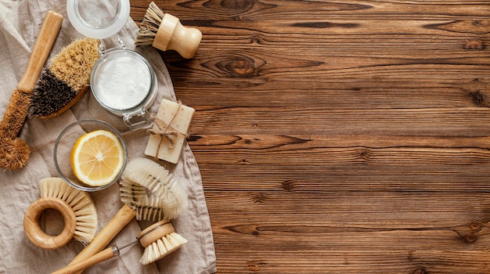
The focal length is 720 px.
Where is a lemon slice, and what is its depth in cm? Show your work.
Pixel: (97, 157)
Edges: (85, 183), (109, 131)
Size in the image = √((109 − 85)² + (183 − 131)²) = 57 px
Real size ≈ 6.4 cm
Depth = focal length × real size ÷ size in the image = 720 × 6.4 ÷ 57 = 80.8 cm
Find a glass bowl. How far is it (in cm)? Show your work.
Pixel: (70, 143)
Edges: (66, 181), (99, 120)
Size in the image = √((99 − 66)² + (181 − 120)²) = 69 px
Real size ≈ 8.0 cm
Depth = focal length × real size ÷ size in the image = 720 × 8.0 ÷ 69 = 83.5 cm
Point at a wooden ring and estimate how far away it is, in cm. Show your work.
Pixel: (36, 225)
Edges: (23, 228), (76, 218)
Size in the image = √((76 − 23)² + (228 − 218)²) = 54 px
Real size ≈ 6.0 cm
Depth = focal length × real size ÷ size in the image = 720 × 6.0 ÷ 54 = 80.0 cm
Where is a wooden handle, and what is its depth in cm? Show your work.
Pixel: (41, 51)
Edges: (23, 91), (56, 12)
Size in the image = √((56 − 23)² + (91 − 12)²) = 86 px
Real size ≈ 9.9 cm
Depth = focal length × real size ÷ size in the image = 720 × 9.9 ÷ 86 = 82.9 cm
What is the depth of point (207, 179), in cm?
85.7
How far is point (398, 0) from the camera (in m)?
0.866
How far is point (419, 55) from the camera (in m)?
0.869
